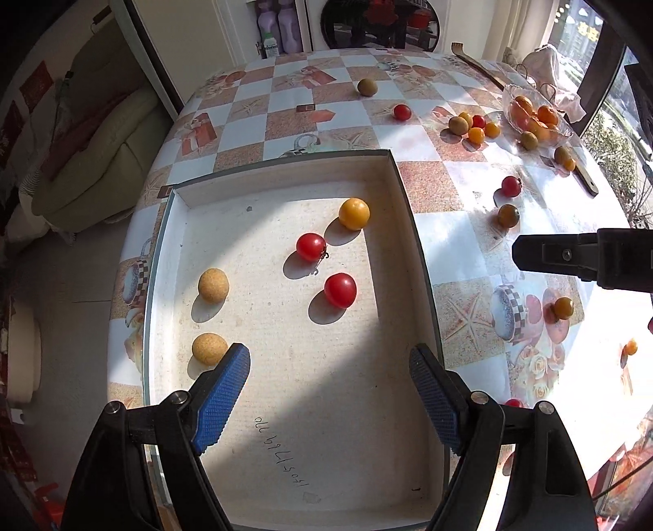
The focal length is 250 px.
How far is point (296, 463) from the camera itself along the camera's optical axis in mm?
145

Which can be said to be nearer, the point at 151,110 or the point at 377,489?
the point at 377,489

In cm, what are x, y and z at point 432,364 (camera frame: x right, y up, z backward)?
(4.1, -3.4, -9.1)

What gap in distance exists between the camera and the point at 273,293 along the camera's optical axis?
0.19m

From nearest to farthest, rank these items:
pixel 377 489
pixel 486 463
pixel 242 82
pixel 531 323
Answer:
pixel 486 463 → pixel 377 489 → pixel 531 323 → pixel 242 82

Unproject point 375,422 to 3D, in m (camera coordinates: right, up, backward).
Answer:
(0.033, -0.100, -0.153)

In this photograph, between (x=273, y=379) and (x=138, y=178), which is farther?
(x=138, y=178)

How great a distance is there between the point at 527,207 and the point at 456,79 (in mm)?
297

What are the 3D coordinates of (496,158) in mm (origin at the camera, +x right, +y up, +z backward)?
(202, 145, -229)

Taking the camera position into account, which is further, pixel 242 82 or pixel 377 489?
pixel 242 82

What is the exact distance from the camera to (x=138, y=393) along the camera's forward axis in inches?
6.59

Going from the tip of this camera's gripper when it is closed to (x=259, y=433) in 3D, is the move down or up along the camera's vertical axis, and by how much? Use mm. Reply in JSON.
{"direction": "down", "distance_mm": 78}

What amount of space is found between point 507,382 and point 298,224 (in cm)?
22.2

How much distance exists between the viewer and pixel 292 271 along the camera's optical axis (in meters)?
0.20

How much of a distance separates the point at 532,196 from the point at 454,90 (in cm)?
22.3

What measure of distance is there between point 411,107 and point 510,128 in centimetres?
16.0

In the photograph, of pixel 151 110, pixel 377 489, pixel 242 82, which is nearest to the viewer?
pixel 377 489

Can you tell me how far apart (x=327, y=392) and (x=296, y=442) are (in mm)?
45

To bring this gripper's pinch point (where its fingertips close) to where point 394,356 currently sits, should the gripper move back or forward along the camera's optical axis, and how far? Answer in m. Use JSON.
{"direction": "forward", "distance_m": 0.038}

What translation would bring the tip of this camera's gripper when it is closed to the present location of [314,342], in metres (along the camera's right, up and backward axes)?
(-0.010, -0.010, -0.045)

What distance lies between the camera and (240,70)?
35.9 centimetres

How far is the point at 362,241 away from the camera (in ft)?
0.66

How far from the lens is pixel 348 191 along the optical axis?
0.22 m

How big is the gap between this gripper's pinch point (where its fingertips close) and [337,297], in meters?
0.04

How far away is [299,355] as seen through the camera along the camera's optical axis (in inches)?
6.82

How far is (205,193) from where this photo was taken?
21.8 centimetres

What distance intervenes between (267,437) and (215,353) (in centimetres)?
7.2
